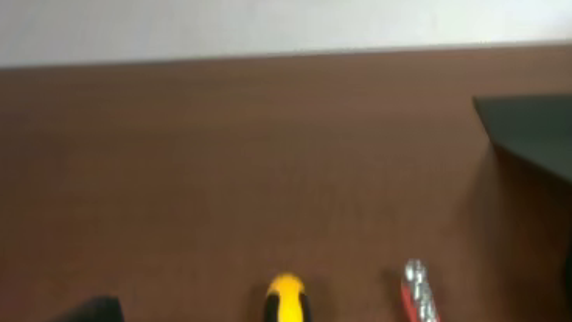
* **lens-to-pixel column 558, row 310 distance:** 12 inches
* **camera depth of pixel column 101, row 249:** 16 inches
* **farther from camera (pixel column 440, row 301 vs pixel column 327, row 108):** pixel column 327, row 108
